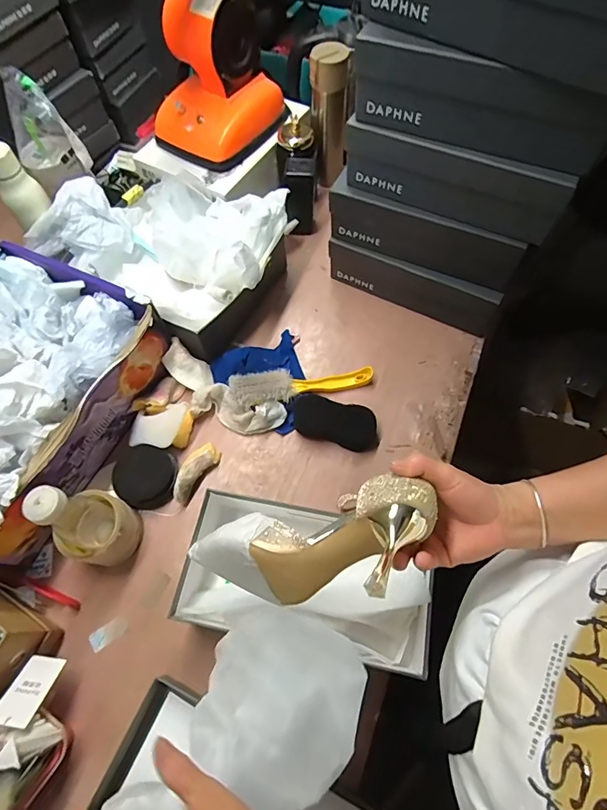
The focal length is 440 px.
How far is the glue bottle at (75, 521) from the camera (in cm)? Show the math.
Edges: (22, 513), (143, 531)
Physical size across the line of sight ≈ 15.6 cm
Size in the image = √((143 − 22)² + (531 − 513)²) = 122 px
Distance = focal length × physical size ÷ size in the image = 440 × 15.6 ÷ 122 = 56.3 cm
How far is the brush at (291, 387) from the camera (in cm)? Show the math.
Edges: (226, 393), (374, 377)
Physical size across the line of sight ≈ 24.1 cm
Size in the image = √((374 − 226)² + (393 − 377)²) = 149 px
Distance = focal length × physical size ÷ size in the image = 440 × 24.1 ÷ 149 = 71.2 cm
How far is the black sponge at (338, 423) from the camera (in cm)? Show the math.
Edges: (286, 408), (378, 434)
Physical size across the line of sight ≈ 14.8 cm
Size in the image = √((378 − 286)² + (434 − 408)²) = 96 px
Distance = focal length × physical size ÷ size in the image = 440 × 14.8 ÷ 96 = 67.8 cm
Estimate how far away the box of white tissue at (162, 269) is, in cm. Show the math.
Edges: (27, 246), (285, 248)
Physical size across the line of sight ≈ 45.4 cm
Size in the image = √((285 − 27)² + (248 − 246)²) = 258 px
Distance = focal length × physical size ÷ size in the image = 440 × 45.4 ÷ 258 = 77.4 cm
